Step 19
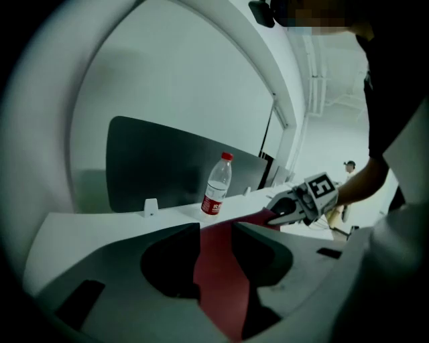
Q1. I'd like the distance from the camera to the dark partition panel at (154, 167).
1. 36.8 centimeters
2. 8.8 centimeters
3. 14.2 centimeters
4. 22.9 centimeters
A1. 4. 22.9 centimeters

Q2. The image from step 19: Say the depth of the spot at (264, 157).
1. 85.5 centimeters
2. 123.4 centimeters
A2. 2. 123.4 centimeters

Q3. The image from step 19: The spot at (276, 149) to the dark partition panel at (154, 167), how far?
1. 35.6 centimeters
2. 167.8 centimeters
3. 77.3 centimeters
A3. 2. 167.8 centimeters

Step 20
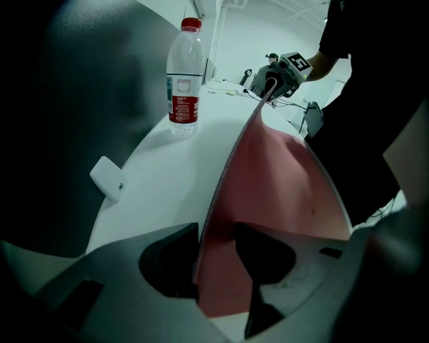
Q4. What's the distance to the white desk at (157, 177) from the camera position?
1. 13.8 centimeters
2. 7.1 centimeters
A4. 1. 13.8 centimeters

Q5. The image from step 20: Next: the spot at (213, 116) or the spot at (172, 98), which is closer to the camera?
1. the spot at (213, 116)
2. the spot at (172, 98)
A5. 2. the spot at (172, 98)

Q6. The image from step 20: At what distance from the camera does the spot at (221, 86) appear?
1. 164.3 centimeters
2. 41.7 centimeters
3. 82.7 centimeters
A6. 3. 82.7 centimeters

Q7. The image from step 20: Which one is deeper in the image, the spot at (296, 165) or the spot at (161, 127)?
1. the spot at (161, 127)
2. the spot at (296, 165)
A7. 1. the spot at (161, 127)

